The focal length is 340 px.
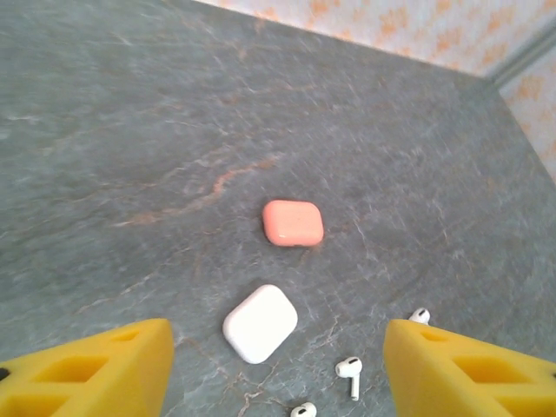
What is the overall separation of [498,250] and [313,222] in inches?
11.96

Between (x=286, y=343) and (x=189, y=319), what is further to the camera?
(x=286, y=343)

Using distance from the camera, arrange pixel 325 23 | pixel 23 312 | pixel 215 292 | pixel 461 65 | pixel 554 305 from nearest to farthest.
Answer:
1. pixel 23 312
2. pixel 215 292
3. pixel 554 305
4. pixel 325 23
5. pixel 461 65

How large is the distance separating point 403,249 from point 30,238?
0.356 meters

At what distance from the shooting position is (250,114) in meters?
0.388

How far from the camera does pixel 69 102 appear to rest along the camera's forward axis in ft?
0.995

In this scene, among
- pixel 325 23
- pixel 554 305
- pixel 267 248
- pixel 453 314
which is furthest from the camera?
pixel 325 23

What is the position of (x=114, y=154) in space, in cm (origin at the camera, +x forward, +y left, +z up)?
(29.8, 14.0, 4.8)

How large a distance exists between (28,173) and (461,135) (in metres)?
0.595

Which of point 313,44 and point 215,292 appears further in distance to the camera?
point 313,44

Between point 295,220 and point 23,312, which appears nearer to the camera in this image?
point 23,312

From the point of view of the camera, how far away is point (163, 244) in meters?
0.281

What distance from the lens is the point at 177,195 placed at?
30.6 centimetres

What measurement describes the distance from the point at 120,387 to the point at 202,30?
1.443 feet

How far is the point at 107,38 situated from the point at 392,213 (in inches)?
14.54

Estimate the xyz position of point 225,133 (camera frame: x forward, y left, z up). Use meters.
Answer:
(0.360, 0.051, 0.080)

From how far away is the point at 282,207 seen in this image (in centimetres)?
32.1

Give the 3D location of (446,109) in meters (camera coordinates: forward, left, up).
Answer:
(0.587, -0.299, 0.173)

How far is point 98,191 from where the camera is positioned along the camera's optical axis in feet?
0.912

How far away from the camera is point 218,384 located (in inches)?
9.86

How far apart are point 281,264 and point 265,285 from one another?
0.117 ft

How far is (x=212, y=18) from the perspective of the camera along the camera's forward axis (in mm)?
438

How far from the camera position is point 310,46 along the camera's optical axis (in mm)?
501
